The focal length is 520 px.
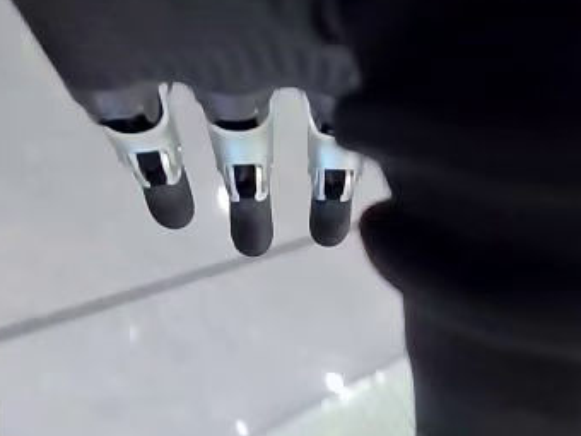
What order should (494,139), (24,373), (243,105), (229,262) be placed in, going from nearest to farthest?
(494,139)
(243,105)
(24,373)
(229,262)

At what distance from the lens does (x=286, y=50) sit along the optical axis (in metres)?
0.07

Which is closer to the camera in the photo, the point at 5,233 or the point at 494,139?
the point at 494,139

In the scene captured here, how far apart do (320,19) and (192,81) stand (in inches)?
1.14

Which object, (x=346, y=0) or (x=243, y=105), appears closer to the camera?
(x=346, y=0)

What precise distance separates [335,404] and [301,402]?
41mm

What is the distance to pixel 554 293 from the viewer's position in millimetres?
55

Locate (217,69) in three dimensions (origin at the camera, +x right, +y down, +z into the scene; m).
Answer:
(-0.011, -0.022, 0.083)

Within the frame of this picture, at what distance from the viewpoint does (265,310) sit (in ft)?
1.97

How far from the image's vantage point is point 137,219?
58.5cm

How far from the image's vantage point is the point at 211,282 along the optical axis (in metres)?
0.58

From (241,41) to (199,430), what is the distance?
19.03 inches

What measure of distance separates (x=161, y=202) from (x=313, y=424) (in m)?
0.43

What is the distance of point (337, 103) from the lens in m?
0.07

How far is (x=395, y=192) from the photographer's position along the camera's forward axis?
2.66 inches

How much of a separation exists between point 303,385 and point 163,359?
160 mm

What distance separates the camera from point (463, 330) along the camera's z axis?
0.06m

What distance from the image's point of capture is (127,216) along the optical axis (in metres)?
0.58

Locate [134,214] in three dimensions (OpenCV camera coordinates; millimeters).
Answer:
(-173, -2, 587)

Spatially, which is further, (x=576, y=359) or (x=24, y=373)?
(x=24, y=373)

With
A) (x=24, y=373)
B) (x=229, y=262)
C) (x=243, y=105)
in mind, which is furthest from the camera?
(x=229, y=262)

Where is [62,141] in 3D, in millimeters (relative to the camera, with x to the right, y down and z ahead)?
(-249, -80, 597)

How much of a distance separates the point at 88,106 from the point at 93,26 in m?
0.04
